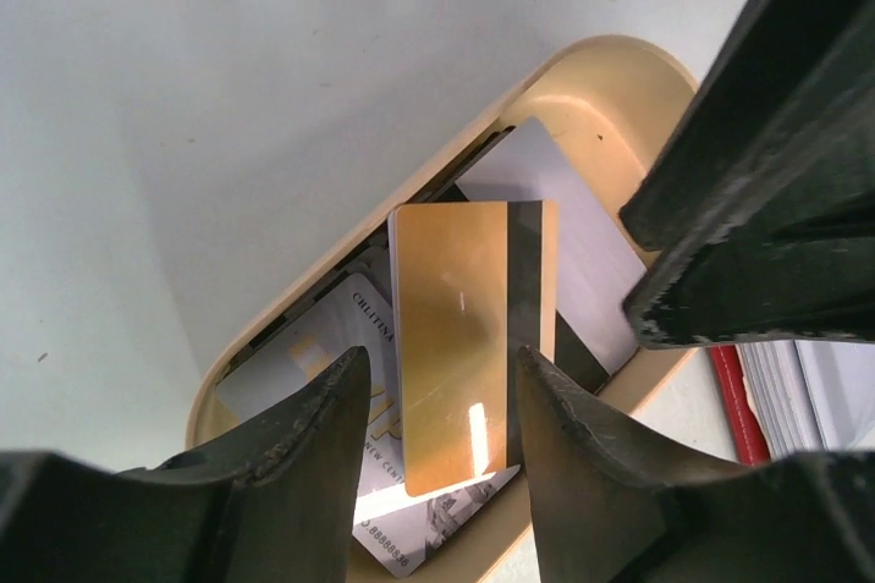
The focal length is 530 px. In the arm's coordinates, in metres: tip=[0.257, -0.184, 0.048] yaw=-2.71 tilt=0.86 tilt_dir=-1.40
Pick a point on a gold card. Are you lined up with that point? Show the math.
Gold card: at (472, 249)
Spot straight below the gripper: (440, 356)
Gap right in the picture ≈ 0.010 m
Gap up in the picture ≈ 0.031 m
Picture right, in the arm's axes = (cos(yaw), sin(yaw)) = (cos(-2.71), sin(-2.71)) = (-0.908, -0.418)
Picture up, in the arm's axes = (-sin(yaw), cos(yaw)) = (0.418, -0.908)
Move = gap right · picture right + gap up · picture up = 0.010 · (-0.908, -0.418) + 0.031 · (0.418, -0.908) = (0.004, -0.032) m
Target = tip + move = (0.257, -0.184) + (0.004, -0.032) = (0.261, -0.216) m
Distance to move = √(0.004² + (-0.032)²) = 0.032 m
Lined up (within 0.02 m)? 0.032 ≥ 0.02, so no
